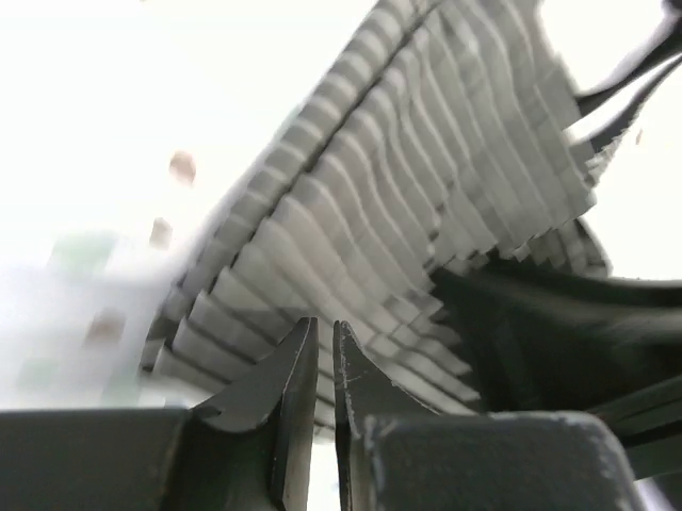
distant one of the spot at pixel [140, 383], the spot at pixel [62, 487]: The spot at pixel [140, 383]
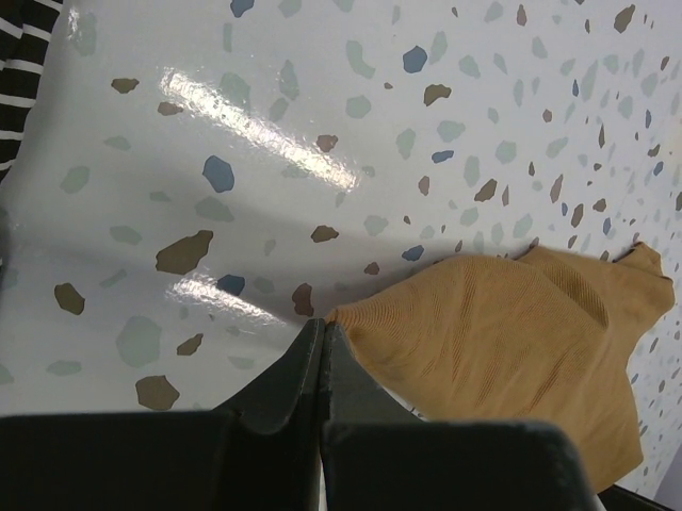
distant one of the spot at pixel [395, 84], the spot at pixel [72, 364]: The spot at pixel [395, 84]
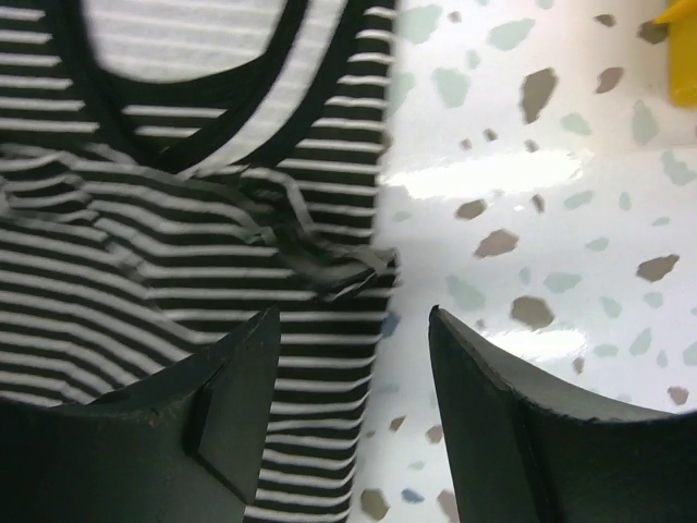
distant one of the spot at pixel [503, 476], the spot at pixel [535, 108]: The spot at pixel [535, 108]
